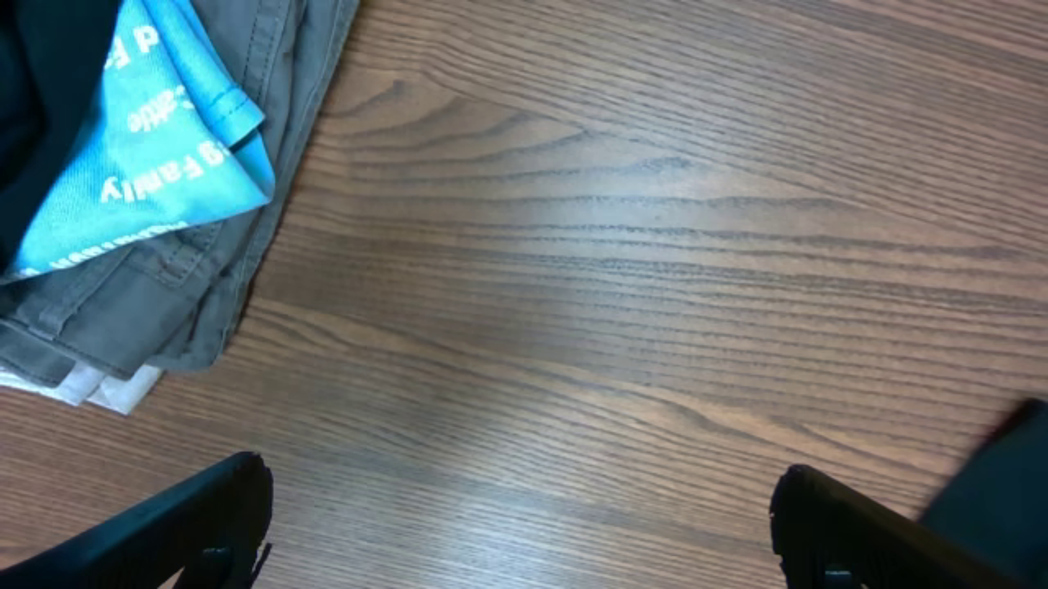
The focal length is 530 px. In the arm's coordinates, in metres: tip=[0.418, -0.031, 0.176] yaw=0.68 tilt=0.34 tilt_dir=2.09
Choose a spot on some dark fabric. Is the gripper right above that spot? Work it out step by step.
Dark fabric: at (56, 31)
Where the gripper would land: (504, 318)
Gap right in the image ≈ -0.143 m
Gap up in the image ≈ 0.106 m
Image right, in the arm's axes = (cos(yaw), sin(yaw)) = (cos(0.68), sin(0.68)) = (0.778, 0.629)
Image up, in the arm's axes = (-sin(yaw), cos(yaw)) = (-0.629, 0.778)
Move = gap right × image right + gap up × image up = -0.143 × (0.778, 0.629) + 0.106 × (-0.629, 0.778) = (-0.178, -0.007) m
Target = tip + move = (0.418, -0.031) + (-0.178, -0.007) = (0.240, -0.038) m
Length of the move = √((-0.178)² + (-0.007)²) = 0.178 m
Lined up (within 0.02 m)? 0.178 ≥ 0.02, so no
